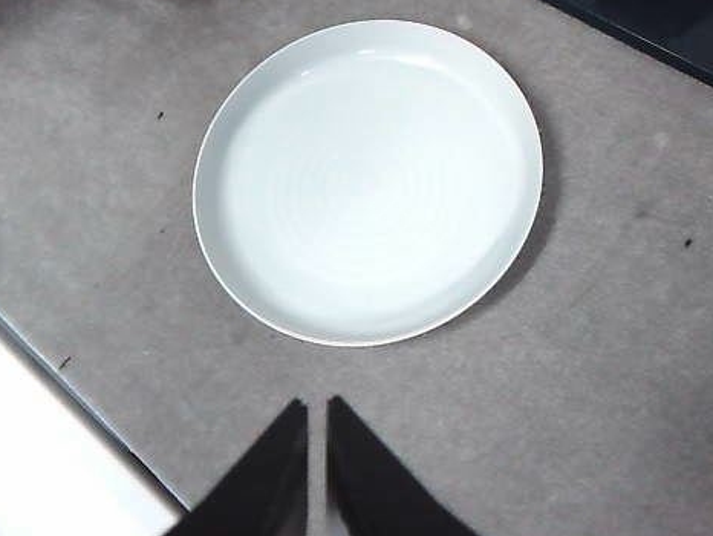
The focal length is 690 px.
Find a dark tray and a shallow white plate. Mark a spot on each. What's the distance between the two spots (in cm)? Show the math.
Dark tray: at (710, 13), depth ≈ 35.8 cm
Shallow white plate: at (367, 181), depth ≈ 37.5 cm
Difference across the image ≈ 19.5 cm
Depth difference = 37.5 - 35.8 = 1.7 cm
Straight-line distance = sqrt(difference across the image^2 + depth difference^2) = sqrt(19.5^2 + 1.7^2) = 19.6 cm
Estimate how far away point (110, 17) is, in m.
0.461
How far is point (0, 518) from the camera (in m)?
0.370
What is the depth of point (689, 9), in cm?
36.1
